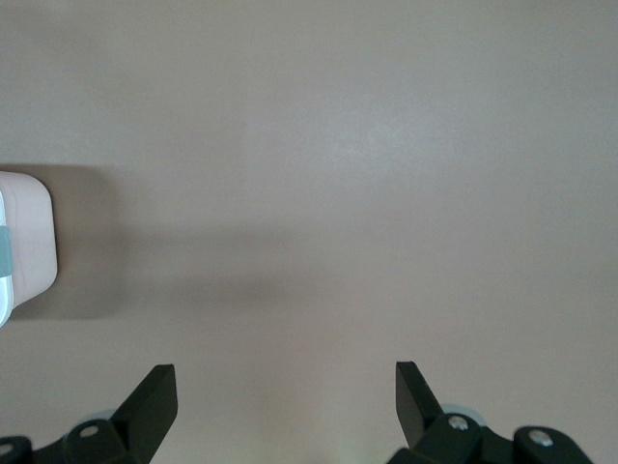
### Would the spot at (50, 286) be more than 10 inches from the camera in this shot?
Yes.

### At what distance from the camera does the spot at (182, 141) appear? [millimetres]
It's roughly 589 millimetres from the lens.

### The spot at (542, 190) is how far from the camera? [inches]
Roughly 23.5 inches from the viewpoint.

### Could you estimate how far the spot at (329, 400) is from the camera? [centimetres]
Around 65.4 centimetres.

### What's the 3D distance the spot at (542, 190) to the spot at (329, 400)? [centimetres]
Somewhere around 49.9 centimetres.

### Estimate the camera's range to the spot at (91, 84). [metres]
Estimated at 0.577 metres.

